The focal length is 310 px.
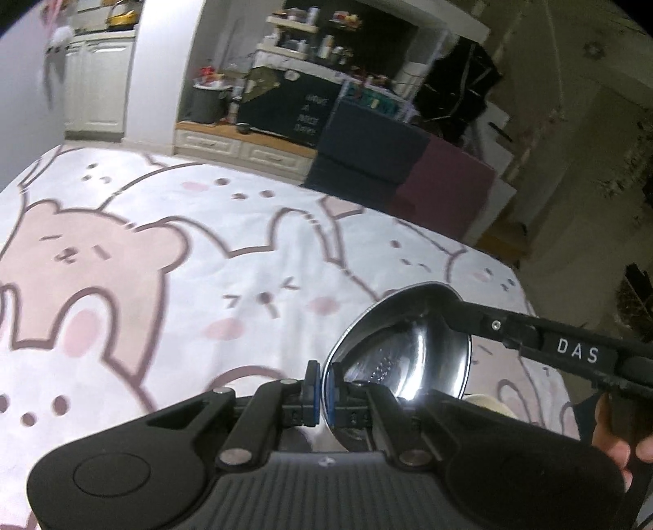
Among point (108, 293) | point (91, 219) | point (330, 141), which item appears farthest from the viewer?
point (330, 141)

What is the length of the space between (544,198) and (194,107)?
11.030 feet

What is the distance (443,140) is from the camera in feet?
5.477

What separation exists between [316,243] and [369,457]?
45.5cm

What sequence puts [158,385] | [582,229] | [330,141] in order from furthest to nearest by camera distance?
[582,229] > [330,141] > [158,385]

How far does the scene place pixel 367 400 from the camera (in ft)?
0.330

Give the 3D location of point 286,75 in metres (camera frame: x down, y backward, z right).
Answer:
(-1.462, -1.598, -0.258)

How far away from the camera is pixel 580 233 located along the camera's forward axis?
2.054 m

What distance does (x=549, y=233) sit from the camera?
8.055ft

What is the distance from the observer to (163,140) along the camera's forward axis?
1.777 metres

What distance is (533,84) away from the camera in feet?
4.643

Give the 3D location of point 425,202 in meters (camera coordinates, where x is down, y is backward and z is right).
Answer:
(-0.672, -2.002, 0.703)

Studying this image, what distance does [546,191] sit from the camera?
245.2 centimetres

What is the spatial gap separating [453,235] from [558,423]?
82.29 inches

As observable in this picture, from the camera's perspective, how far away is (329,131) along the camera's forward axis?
106.6 centimetres

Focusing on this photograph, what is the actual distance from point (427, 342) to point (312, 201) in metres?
0.443

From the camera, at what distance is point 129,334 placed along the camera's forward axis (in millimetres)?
287

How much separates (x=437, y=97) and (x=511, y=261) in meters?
1.919

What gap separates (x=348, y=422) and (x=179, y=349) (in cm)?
26.3

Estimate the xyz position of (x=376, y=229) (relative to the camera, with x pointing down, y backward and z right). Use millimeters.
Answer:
(-138, -597, 102)

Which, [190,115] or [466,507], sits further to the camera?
[190,115]

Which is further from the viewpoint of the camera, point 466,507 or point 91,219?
point 91,219

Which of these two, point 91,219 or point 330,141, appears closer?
point 91,219
